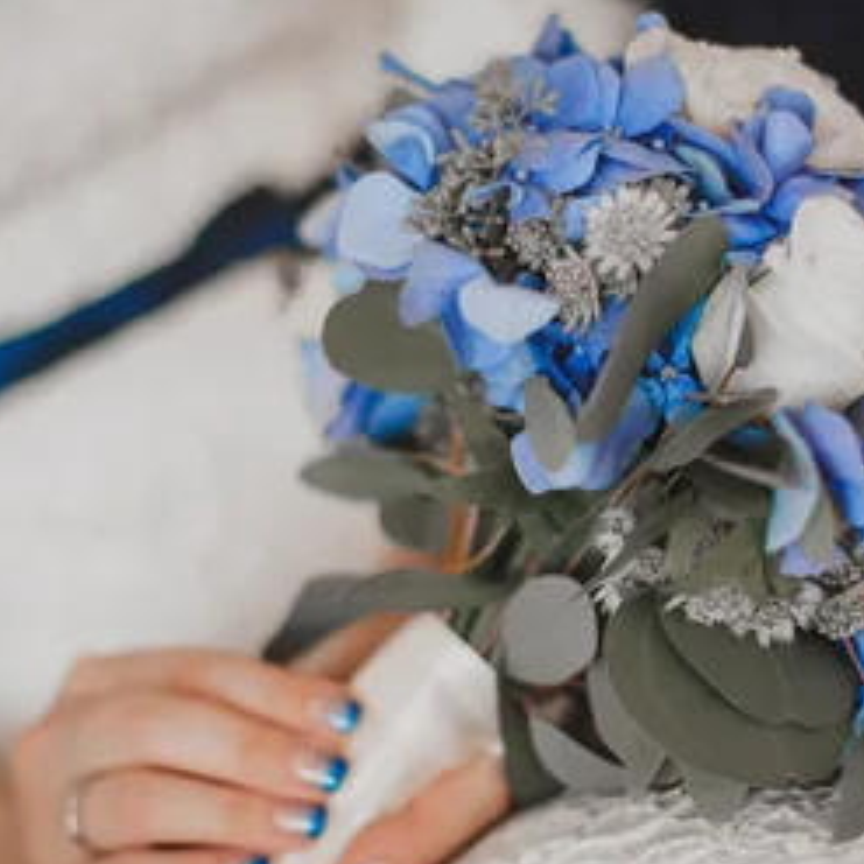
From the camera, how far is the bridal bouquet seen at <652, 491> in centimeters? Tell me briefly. I'd estimate 42.3 centimeters.
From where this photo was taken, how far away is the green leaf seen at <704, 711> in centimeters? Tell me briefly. Estimated at 42.2 centimeters.
